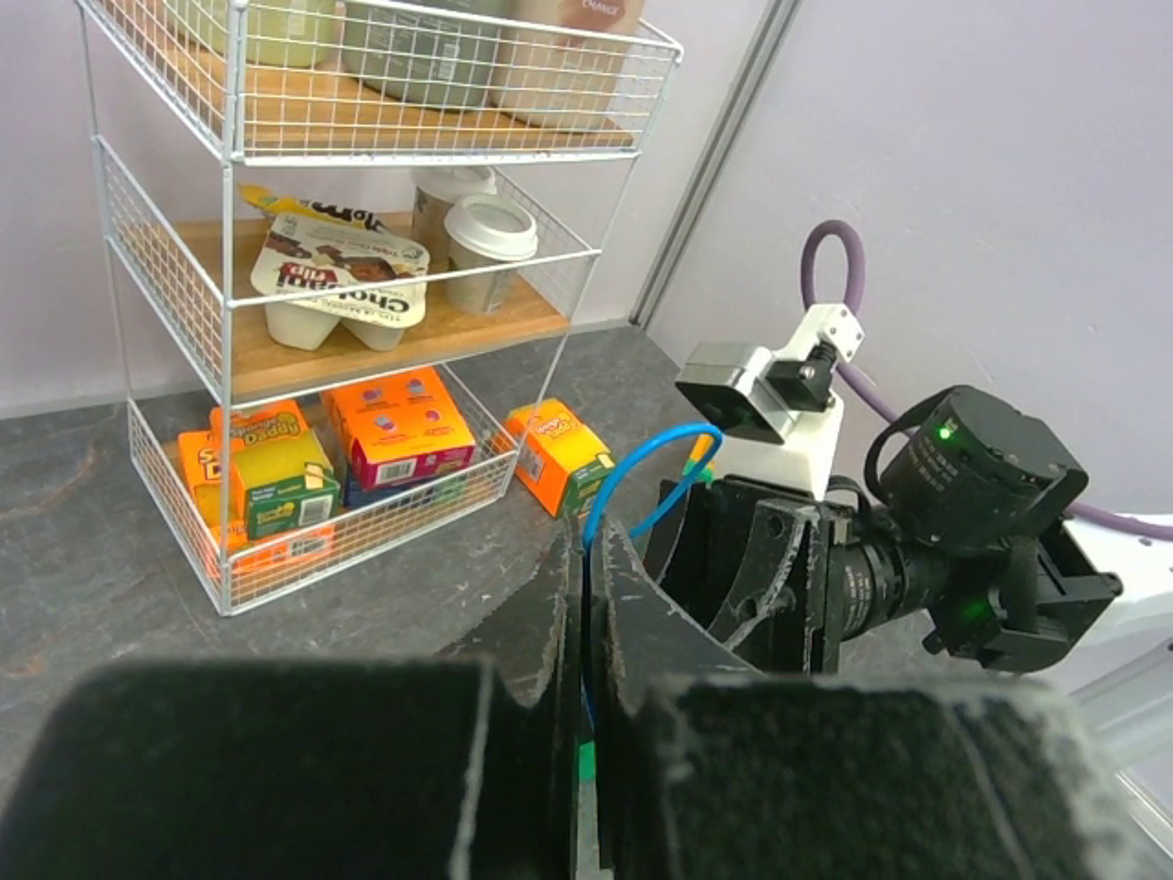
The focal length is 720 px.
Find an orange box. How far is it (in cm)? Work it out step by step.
Pixel: (400, 426)
Edge pixels: (342, 443), (458, 414)
Apparent size = √((458 − 342)² + (443 − 414)²) = 120 px
True size ≈ 10.8 cm
Distance = focal length × true size ÷ apparent size = 720 × 10.8 ÷ 120 = 64.8 cm
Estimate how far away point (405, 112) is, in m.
0.42
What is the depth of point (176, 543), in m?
0.62
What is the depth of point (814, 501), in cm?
28.7
